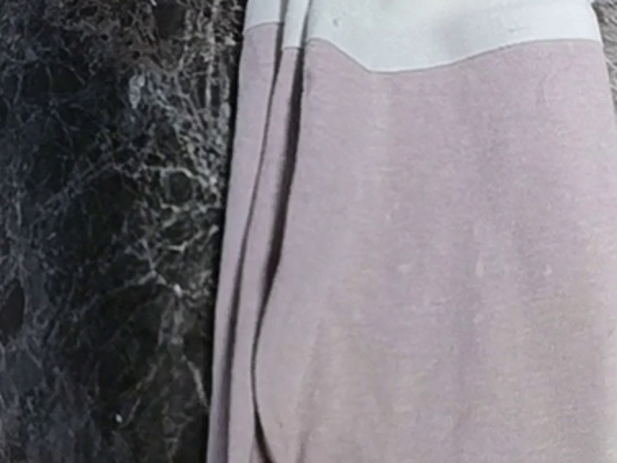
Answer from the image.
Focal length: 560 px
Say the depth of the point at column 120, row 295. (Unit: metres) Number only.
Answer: 0.123
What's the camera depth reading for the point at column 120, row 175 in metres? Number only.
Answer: 0.129
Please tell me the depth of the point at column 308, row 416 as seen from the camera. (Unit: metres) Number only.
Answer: 0.108
